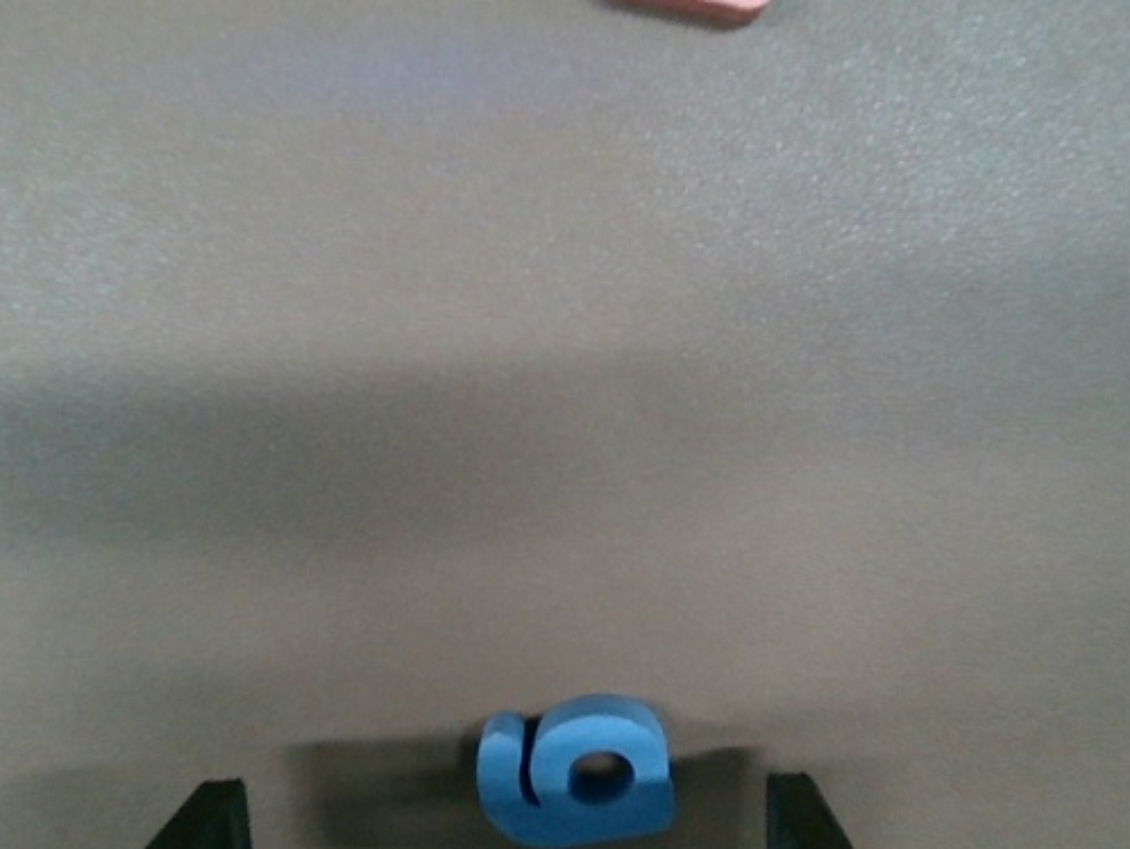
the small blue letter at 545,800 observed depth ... 148 mm
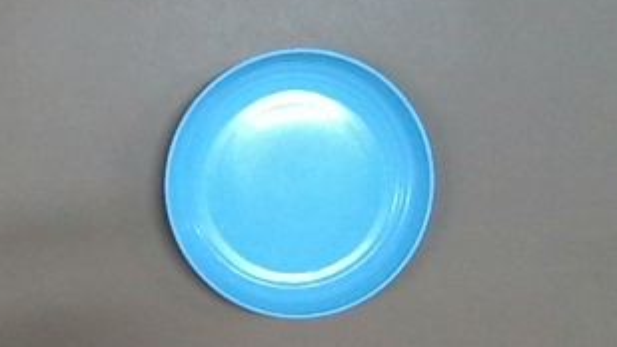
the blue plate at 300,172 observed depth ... 583 mm
